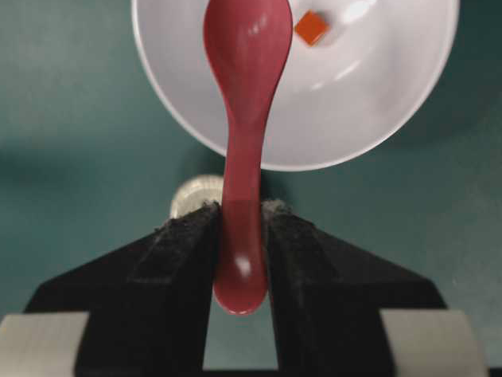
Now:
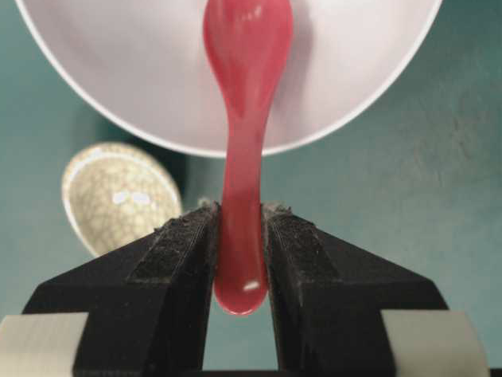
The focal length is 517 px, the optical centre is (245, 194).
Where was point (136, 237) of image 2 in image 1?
hidden
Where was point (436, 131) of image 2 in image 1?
[491, 161]
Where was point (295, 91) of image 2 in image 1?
[357, 122]
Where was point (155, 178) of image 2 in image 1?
hidden
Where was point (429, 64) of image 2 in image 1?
[478, 103]
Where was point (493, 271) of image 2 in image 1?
out of view
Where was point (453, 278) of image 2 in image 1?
out of view
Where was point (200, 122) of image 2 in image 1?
[280, 149]
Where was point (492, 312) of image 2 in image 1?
out of view
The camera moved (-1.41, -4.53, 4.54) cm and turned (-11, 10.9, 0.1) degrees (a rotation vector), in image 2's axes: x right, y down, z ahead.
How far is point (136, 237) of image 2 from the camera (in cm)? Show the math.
Match in image 1: hidden, so can't triangulate
Depth by eye ~ 30.1 cm
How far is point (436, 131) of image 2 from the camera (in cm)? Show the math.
Match in image 1: (491, 161)
Lens distortion: small
Without the rotation = (491, 161) rotated by (11, -10.9, -0.1) degrees = (384, 64)
Shift in y = 64 - 131 = -67 px
Pixels from centre = 64 - 194 = -130 px
Depth = (focal length * move down - pixels from centre * move ahead) / shift = (517 * (-4.53) - (-130) * 4.54) / (-67) = (-2342.01 - (-590.2)) / (-67) = -1751.81 / (-67) = 26.1 cm
